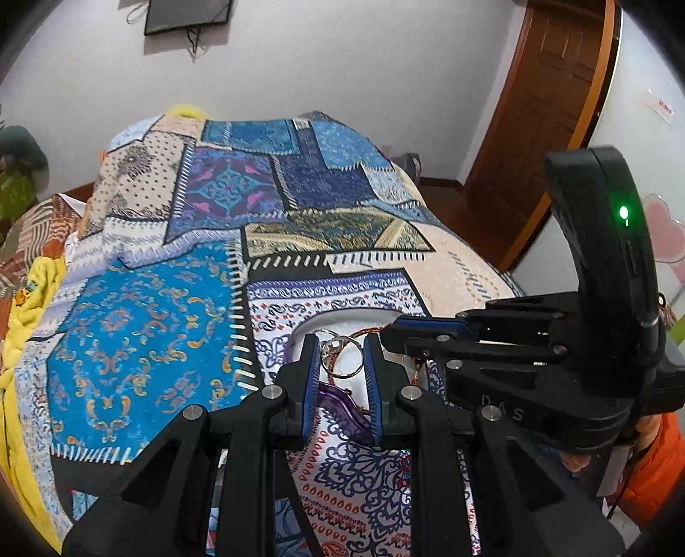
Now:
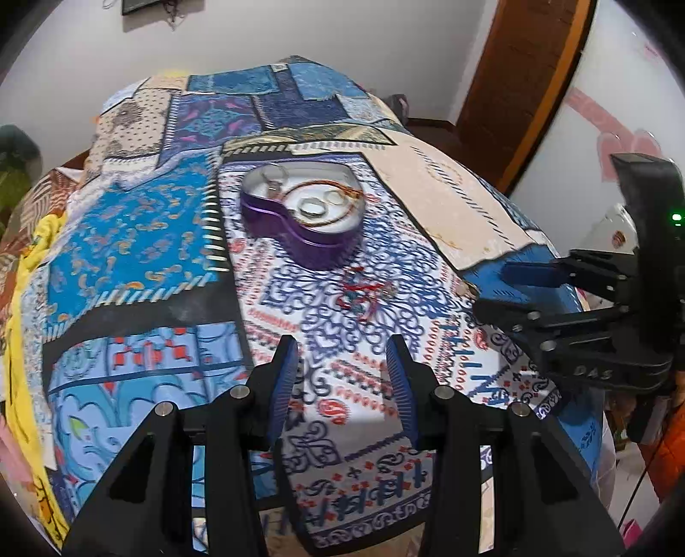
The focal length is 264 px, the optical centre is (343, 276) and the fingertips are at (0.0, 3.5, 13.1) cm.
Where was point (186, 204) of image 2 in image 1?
[207, 330]
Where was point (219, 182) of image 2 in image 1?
[251, 315]
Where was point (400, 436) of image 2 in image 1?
out of view
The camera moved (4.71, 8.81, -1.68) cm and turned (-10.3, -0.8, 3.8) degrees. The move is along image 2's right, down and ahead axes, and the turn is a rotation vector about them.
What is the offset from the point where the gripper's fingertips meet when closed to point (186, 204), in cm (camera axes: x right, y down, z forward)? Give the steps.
Same point in image 1: (207, 330)
Lens distortion: too large to triangulate
Depth: about 22.1 cm
Right of the camera: about -15.6 cm
Down from the camera: about -7.1 cm
From the fingertips = (right, down, depth) - fingertips = (-15.6, -7.1, 22.1) - (0.0, 3.5, 13.1) = (-15.6, -10.6, 9.0) cm
If I closed now, would that point be between the fingertips? no
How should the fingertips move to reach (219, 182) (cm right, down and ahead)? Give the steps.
Same point in image 1: (251, 315)
Lens distortion: too large to triangulate
Depth: about 21.9 cm
Right of the camera: about -11.7 cm
Down from the camera: about -8.8 cm
From the fingertips = (right, down, depth) - fingertips = (-11.7, -8.8, 21.9) - (0.0, 3.5, 13.1) = (-11.7, -12.3, 8.8) cm
If I closed now, would that point be between the fingertips? no
